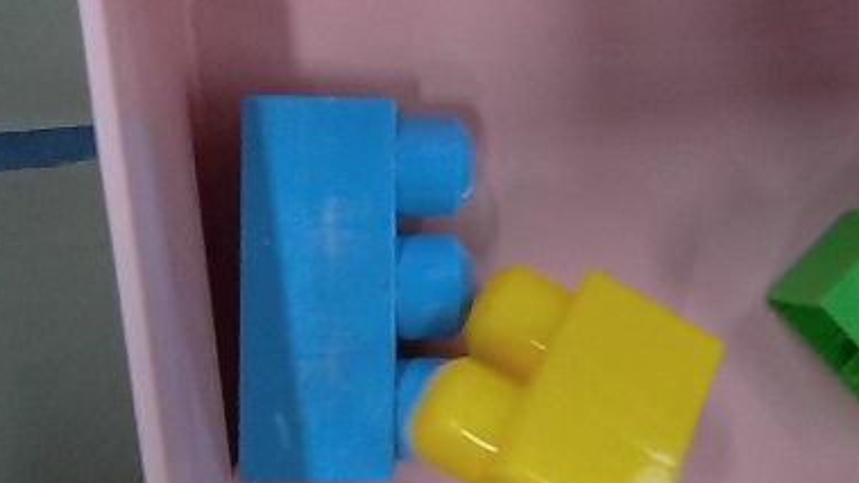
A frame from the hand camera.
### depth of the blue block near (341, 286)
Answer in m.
0.256m

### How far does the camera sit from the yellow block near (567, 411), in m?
0.241m

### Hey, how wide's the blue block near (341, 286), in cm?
5.7cm

